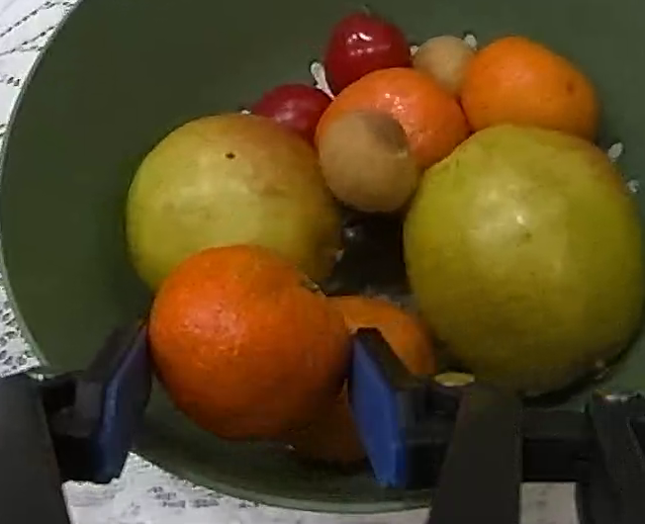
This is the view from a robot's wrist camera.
the spot at <56, 134> or the spot at <391, 36> in front: the spot at <56, 134>
line length the spot at <391, 36> to the spot at <445, 116>: 44 millimetres
Euclidean distance the spot at <284, 33> to the spot at <637, 142>: 130 millimetres
which nearer the spot at <74, 46> or the spot at <284, 33>: the spot at <74, 46>
the spot at <445, 116> z-depth: 216 millimetres
the spot at <392, 82> camera distance: 220 millimetres
depth of the spot at <637, 142>: 216 millimetres
distance between the spot at <392, 82> and the spot at <74, 46>: 98 millimetres
